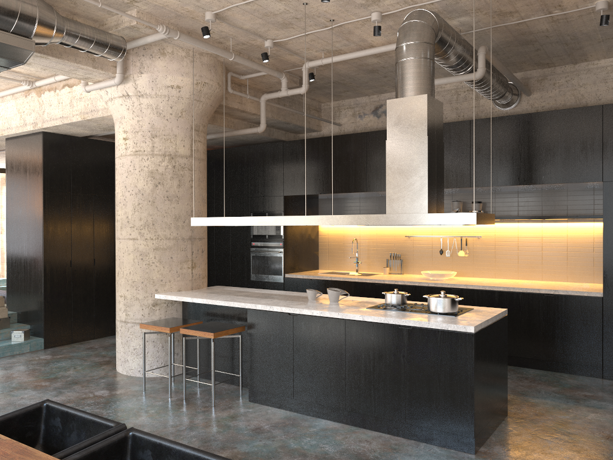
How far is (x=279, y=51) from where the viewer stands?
6.40 m

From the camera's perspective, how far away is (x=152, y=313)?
19.6 feet

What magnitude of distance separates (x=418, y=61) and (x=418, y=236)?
3970 millimetres

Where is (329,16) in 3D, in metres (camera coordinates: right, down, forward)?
(0.23, -2.14, 5.32)

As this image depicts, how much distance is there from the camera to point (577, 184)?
6256 millimetres

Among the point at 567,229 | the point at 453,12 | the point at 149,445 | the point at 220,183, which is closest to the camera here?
the point at 149,445

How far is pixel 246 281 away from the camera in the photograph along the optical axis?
8.71m

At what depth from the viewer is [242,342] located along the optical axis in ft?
17.4

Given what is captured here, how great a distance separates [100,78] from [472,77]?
13.0ft

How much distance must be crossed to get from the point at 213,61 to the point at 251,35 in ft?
1.95

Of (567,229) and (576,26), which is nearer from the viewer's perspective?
(576,26)

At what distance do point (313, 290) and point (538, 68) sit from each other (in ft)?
14.6

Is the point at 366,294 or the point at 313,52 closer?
the point at 313,52

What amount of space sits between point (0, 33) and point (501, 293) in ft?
18.9

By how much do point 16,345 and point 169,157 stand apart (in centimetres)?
344

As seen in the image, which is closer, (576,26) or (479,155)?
(576,26)

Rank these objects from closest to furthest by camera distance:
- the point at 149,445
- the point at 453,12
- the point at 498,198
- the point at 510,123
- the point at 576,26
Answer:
the point at 149,445 → the point at 453,12 → the point at 576,26 → the point at 510,123 → the point at 498,198

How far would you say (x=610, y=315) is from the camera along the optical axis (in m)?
5.80

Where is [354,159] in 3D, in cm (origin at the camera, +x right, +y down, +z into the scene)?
(69, -100, 757)

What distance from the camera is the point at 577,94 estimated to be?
6.89 metres

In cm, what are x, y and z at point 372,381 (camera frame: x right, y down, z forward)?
(54, 125, 436)

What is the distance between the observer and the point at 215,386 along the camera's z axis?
5636mm

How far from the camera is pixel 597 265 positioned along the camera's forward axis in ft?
22.2
